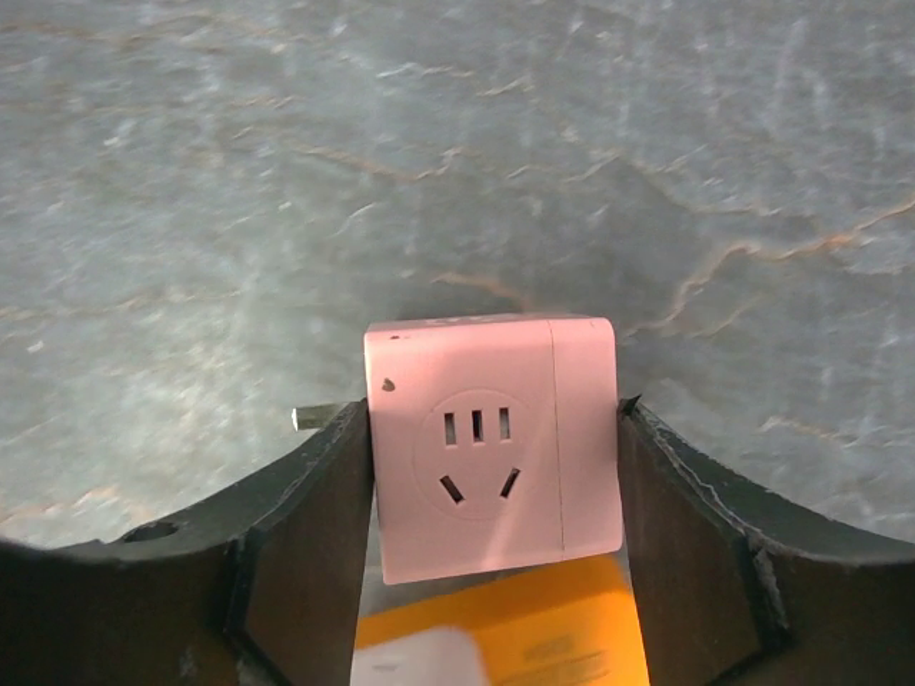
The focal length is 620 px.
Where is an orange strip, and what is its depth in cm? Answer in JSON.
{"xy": [503, 630], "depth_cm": 17.9}
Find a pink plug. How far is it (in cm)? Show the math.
Pixel: (491, 443)
Edges: (486, 318), (505, 568)
Apparent size = √((505 − 486)² + (568 − 318)²) = 251 px
True size ≈ 5.8 cm
Distance from the camera = focal length × true size / apparent size = 620 × 5.8 / 251 = 14.3 cm
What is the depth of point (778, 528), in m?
0.075
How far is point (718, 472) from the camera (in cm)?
9.9
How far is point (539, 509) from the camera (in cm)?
14.4
